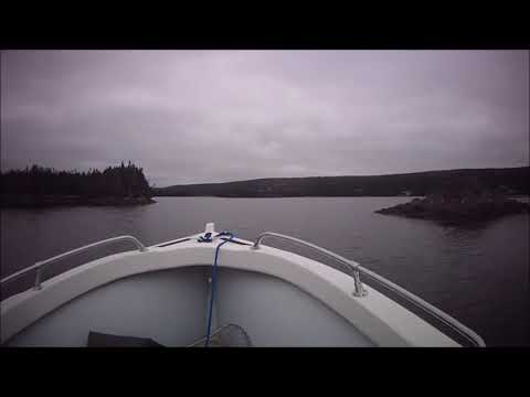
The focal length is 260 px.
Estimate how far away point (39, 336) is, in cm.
135.4
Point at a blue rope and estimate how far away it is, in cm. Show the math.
Location: (213, 283)
Edge pixels: (204, 345), (223, 232)
Span in the image = √((223 − 204)² + (345 − 232)²) = 115 px
Real span ≈ 72.2 cm
Depth = focal length × real span ÷ span in the image = 260 × 72.2 ÷ 115 = 163.2 cm
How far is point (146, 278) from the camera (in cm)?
166.6
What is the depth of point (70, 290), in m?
1.41
